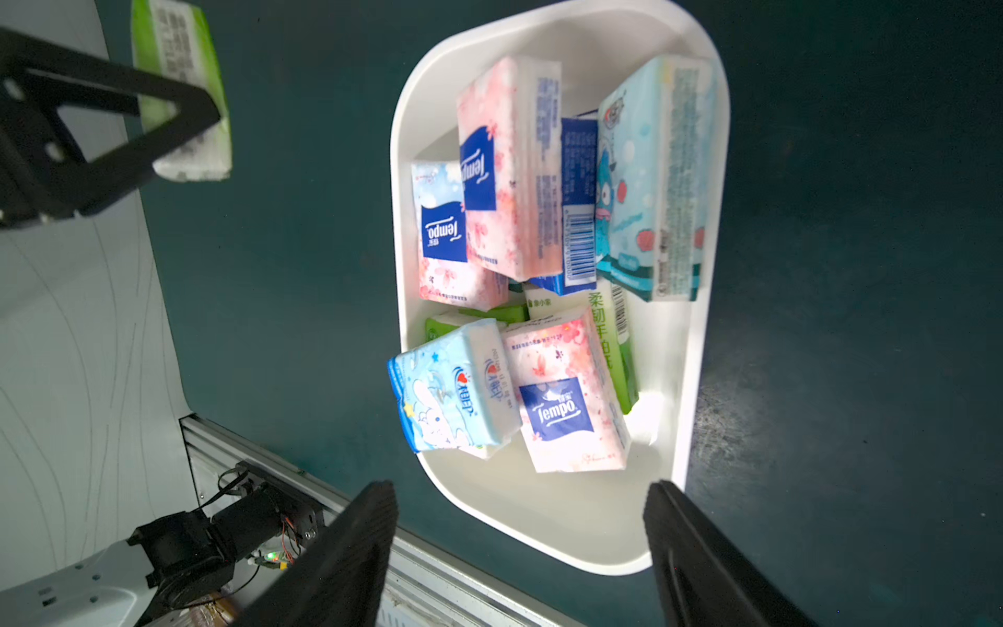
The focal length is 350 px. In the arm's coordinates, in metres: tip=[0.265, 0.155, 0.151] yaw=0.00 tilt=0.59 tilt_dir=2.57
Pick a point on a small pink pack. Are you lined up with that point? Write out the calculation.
Small pink pack: at (576, 434)
Where the gripper would land: (624, 375)
Gap right in the picture ≈ -0.015 m
Gap up in the picture ≈ -0.021 m
Picture right, in the arm's axes = (cos(yaw), sin(yaw)) = (cos(0.00), sin(0.00)) = (1.000, 0.000)
Picture up, in the arm's axes = (-sin(yaw), cos(yaw)) = (0.000, 1.000)
Move = gap right × picture right + gap up × picture up = -0.015 × (1.000, 0.000) + (-0.021) × (0.000, 1.000) = (-0.015, -0.021) m
Goal = tip + move = (0.265, 0.155) + (-0.015, -0.021) = (0.250, 0.134) m
Length of the move = √((-0.015)² + (-0.021)²) = 0.026 m
Lined up (within 0.02 m)? 0.026 ≥ 0.02, so no
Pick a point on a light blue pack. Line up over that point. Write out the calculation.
Light blue pack: at (656, 116)
Where the gripper would land: (624, 375)
Gap right in the picture ≈ 0.018 m
Gap up in the picture ≈ 0.105 m
Picture right, in the arm's axes = (cos(yaw), sin(yaw)) = (cos(0.00), sin(0.00)) = (1.000, 0.000)
Picture up, in the arm's axes = (-sin(yaw), cos(yaw)) = (0.000, 1.000)
Move = gap right × picture right + gap up × picture up = 0.018 × (1.000, 0.000) + 0.105 × (0.000, 1.000) = (0.018, 0.105) m
Goal = tip + move = (0.265, 0.155) + (0.018, 0.105) = (0.283, 0.260) m
Length of the move = √(0.018² + 0.105²) = 0.107 m
Lined up before the move (within 0.02 m)? 0.107 ≥ 0.02, so no
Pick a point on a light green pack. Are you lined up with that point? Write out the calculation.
Light green pack: at (172, 42)
Where the gripper would land: (624, 375)
Gap right in the picture ≈ -0.189 m
Gap up in the picture ≈ 0.152 m
Picture right, in the arm's axes = (cos(yaw), sin(yaw)) = (cos(0.00), sin(0.00)) = (1.000, 0.000)
Picture up, in the arm's axes = (-sin(yaw), cos(yaw)) = (0.000, 1.000)
Move = gap right × picture right + gap up × picture up = -0.189 × (1.000, 0.000) + 0.152 × (0.000, 1.000) = (-0.189, 0.152) m
Goal = tip + move = (0.265, 0.155) + (-0.189, 0.152) = (0.076, 0.307) m
Length of the move = √((-0.189)² + 0.152²) = 0.243 m
Lined up (within 0.02 m)? 0.243 ≥ 0.02, so no
